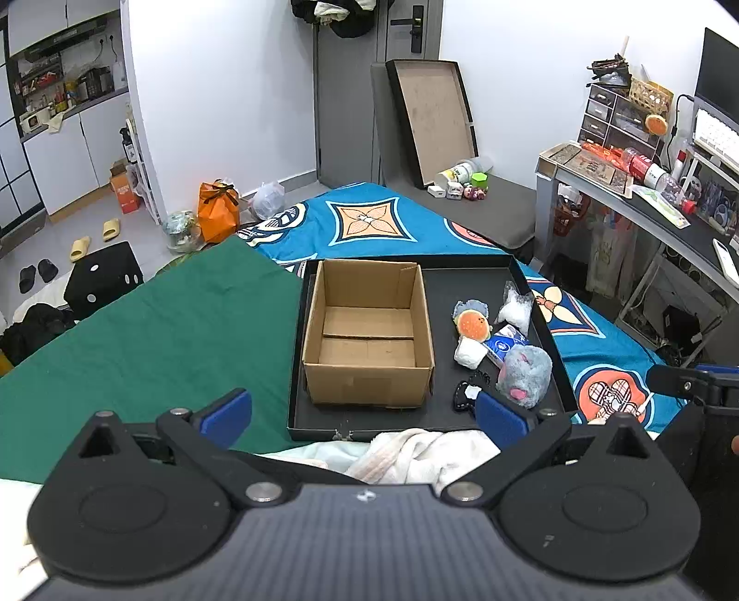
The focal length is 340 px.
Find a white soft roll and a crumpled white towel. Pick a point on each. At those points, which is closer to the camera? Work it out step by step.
White soft roll: at (469, 353), depth ~ 49.2 cm
Crumpled white towel: at (415, 455), depth ~ 36.9 cm
Compare the depths: 36.9 < 49.2
Closer to the camera: crumpled white towel
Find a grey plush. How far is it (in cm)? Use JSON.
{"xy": [527, 370], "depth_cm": 43.2}
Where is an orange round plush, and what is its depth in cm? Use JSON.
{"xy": [471, 324], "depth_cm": 52.6}
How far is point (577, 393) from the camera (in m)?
0.477
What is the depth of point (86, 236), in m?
1.583
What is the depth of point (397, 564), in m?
0.041
